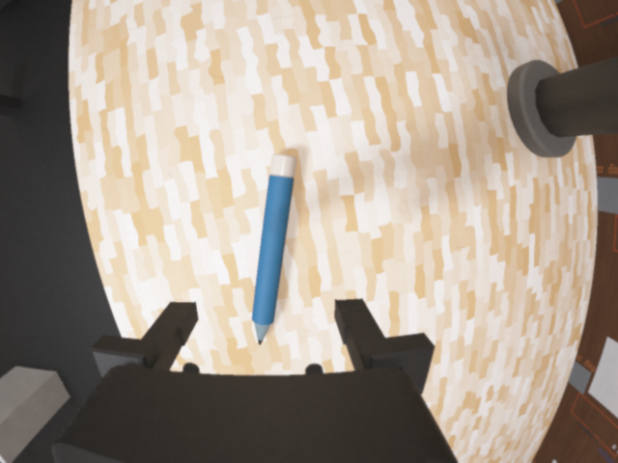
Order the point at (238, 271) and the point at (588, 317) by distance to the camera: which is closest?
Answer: the point at (238, 271)
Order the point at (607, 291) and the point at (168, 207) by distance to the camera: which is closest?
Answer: the point at (168, 207)
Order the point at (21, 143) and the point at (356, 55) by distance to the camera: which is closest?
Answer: the point at (356, 55)
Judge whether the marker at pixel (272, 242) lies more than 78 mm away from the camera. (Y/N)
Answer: Y
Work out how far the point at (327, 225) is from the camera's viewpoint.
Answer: 209 mm
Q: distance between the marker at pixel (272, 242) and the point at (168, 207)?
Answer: 84 mm
